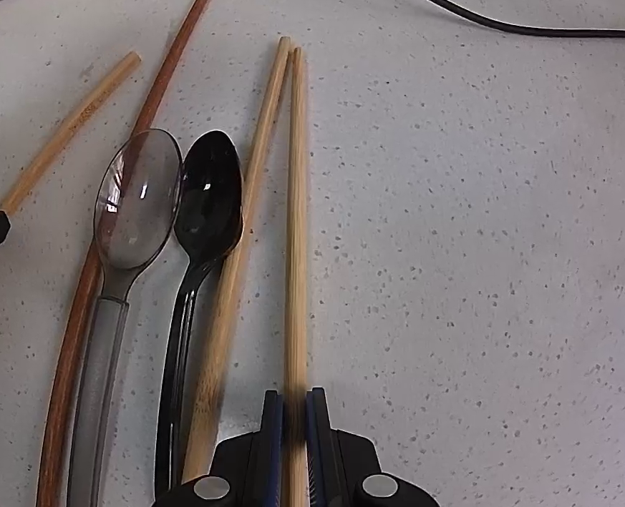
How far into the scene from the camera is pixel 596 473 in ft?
0.367

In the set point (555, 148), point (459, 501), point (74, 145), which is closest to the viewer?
point (459, 501)

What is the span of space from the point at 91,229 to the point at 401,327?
117mm

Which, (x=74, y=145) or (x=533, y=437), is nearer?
(x=533, y=437)

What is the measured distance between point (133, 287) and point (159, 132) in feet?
0.180

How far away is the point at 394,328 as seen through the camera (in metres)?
0.132

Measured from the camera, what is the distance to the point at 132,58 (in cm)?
17.1

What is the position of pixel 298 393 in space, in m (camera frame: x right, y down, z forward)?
(-0.004, 0.041, 0.125)

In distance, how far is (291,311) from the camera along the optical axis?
0.439 feet

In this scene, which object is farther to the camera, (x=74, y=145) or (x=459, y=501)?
(x=74, y=145)

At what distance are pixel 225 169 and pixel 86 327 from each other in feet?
0.243

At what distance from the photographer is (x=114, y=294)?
13.6 cm

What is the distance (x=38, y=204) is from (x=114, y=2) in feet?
0.380

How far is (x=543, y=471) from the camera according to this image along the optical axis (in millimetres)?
115

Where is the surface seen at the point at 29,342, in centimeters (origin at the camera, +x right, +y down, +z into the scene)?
(-10.9, 3.2, 14.3)

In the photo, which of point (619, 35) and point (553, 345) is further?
point (619, 35)

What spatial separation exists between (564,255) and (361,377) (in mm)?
80

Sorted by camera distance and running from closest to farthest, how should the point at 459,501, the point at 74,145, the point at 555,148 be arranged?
the point at 459,501
the point at 555,148
the point at 74,145

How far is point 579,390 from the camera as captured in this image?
4.74 inches

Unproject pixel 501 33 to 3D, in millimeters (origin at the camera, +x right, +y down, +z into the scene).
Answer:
(80, -94, 158)

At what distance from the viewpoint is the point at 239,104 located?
15.9cm

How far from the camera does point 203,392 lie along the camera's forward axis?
0.127 m

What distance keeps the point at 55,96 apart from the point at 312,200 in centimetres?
13.6
